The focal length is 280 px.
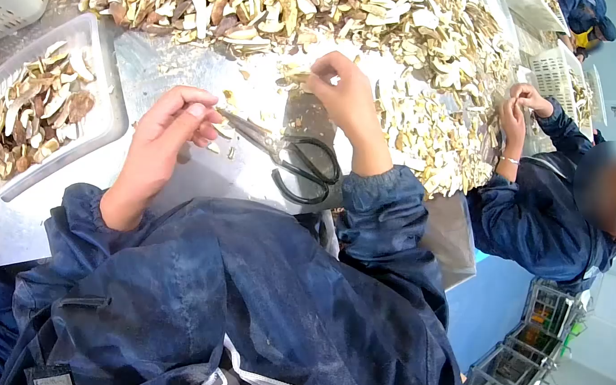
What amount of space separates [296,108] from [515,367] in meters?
3.49

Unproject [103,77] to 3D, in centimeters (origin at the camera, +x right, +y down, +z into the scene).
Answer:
(-28.1, -17.1, 28.6)

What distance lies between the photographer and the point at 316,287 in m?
0.22

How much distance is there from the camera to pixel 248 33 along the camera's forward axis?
330 millimetres

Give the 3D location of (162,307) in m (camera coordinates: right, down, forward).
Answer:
(-0.100, 0.078, 0.159)

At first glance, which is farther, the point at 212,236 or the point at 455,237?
the point at 455,237

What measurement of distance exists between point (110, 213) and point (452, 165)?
1.977ft

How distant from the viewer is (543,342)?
6.672 ft

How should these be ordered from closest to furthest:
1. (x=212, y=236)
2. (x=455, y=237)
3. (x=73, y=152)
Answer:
(x=212, y=236), (x=73, y=152), (x=455, y=237)

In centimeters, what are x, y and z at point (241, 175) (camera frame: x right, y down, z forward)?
(-9.4, -2.5, 38.4)

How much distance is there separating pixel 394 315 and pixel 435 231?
68.3 cm

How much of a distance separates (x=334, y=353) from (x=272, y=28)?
15.51 inches

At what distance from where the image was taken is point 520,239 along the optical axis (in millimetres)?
512

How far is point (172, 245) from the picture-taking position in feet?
0.60

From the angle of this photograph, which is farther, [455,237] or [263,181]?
[455,237]

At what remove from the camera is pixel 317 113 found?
418mm

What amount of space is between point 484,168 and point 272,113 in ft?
1.78

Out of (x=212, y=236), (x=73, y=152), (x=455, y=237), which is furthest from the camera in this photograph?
(x=455, y=237)

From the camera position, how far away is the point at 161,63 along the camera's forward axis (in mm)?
319

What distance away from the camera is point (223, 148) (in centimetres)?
36.7

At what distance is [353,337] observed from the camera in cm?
19.4

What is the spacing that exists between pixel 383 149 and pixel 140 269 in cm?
30.2
